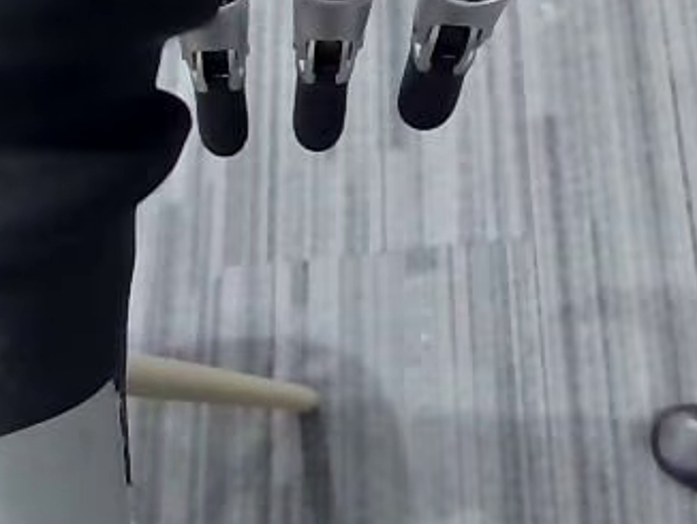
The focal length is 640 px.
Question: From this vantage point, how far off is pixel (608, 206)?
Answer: It's 578 millimeters away.

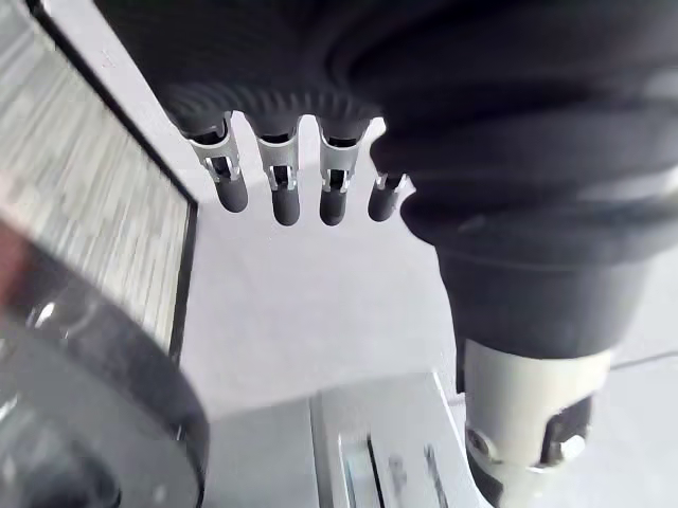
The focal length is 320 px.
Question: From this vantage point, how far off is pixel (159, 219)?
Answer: It's 1194 millimeters away.

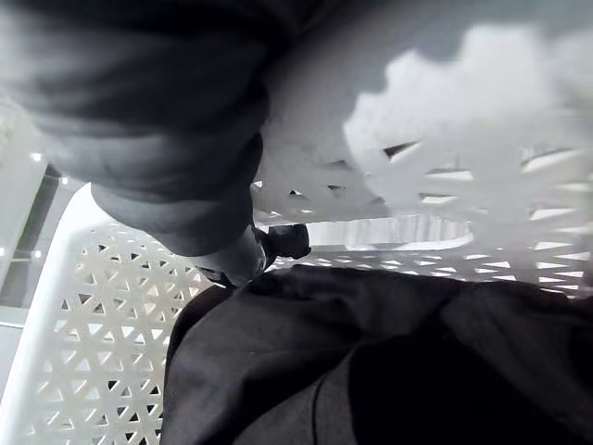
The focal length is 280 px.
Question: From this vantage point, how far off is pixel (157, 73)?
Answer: It's 39 millimeters away.

